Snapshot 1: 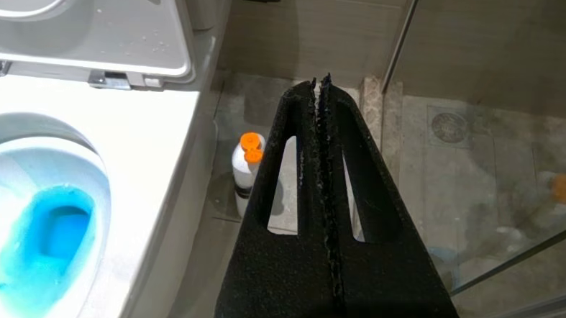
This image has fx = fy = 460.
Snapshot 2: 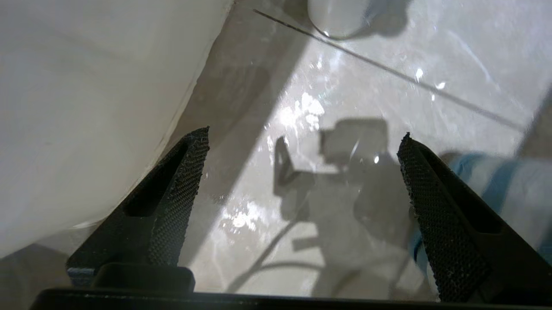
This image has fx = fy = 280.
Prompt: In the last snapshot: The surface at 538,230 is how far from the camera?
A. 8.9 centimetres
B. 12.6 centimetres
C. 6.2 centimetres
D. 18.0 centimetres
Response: B. 12.6 centimetres

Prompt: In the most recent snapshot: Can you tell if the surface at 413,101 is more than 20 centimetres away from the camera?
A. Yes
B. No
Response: A. Yes

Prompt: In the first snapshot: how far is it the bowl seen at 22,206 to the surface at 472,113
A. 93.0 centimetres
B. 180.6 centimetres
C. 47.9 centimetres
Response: A. 93.0 centimetres

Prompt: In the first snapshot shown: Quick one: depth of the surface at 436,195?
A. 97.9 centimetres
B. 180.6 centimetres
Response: A. 97.9 centimetres

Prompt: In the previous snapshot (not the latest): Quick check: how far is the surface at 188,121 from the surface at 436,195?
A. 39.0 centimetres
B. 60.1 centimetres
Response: B. 60.1 centimetres

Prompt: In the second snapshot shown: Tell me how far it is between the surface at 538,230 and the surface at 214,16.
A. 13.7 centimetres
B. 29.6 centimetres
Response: B. 29.6 centimetres

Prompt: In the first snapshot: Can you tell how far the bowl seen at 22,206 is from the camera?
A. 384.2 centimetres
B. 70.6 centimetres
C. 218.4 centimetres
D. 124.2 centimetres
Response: B. 70.6 centimetres

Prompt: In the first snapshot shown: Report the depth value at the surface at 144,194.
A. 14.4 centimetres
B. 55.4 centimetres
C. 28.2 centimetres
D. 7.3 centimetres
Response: B. 55.4 centimetres

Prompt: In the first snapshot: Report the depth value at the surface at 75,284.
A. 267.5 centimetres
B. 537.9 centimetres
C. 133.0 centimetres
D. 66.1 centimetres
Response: D. 66.1 centimetres

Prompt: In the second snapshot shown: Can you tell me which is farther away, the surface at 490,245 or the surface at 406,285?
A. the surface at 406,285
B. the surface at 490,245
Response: A. the surface at 406,285

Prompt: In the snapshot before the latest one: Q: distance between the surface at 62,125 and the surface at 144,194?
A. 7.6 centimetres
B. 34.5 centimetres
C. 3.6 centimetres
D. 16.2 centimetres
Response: D. 16.2 centimetres

